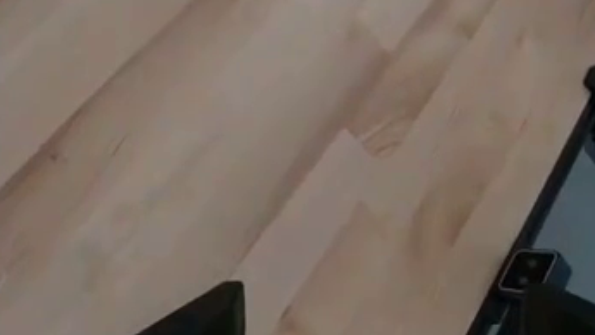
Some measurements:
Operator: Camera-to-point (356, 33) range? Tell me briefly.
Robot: The camera's distance to point (356, 33) comes out to 0.449 m.
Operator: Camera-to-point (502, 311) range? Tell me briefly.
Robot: The camera's distance to point (502, 311) comes out to 0.455 m.
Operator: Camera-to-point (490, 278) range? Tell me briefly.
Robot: The camera's distance to point (490, 278) comes out to 0.476 m.
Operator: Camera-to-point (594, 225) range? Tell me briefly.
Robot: The camera's distance to point (594, 225) comes out to 1.793 m.
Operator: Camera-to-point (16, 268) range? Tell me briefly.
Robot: The camera's distance to point (16, 268) comes out to 0.321 m.
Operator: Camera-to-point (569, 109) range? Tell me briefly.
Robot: The camera's distance to point (569, 109) comes out to 0.554 m.
